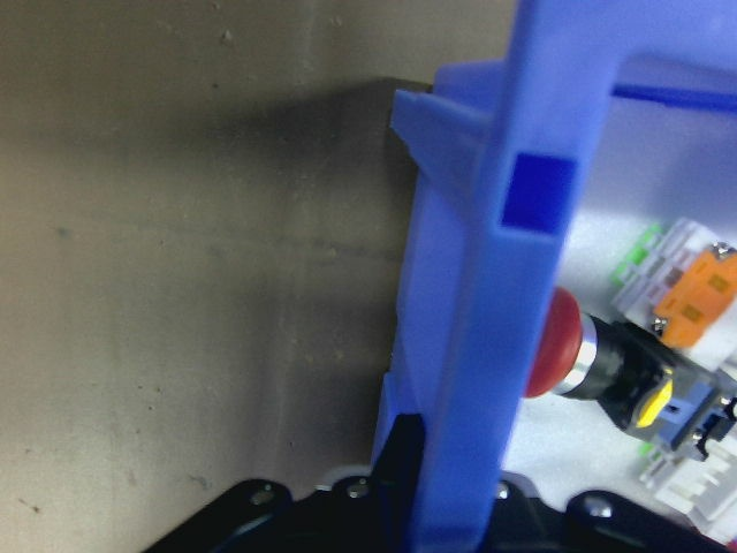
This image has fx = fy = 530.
which nearer point x=174, y=163 vs point x=434, y=527 ... Point x=434, y=527
Distance (point x=313, y=95, point x=199, y=254) ... 7 cm
range to point x=199, y=254 ... 21 cm
distance between point x=203, y=240 and point x=434, y=527 ... 14 cm
camera range to point x=313, y=95 ... 19 cm
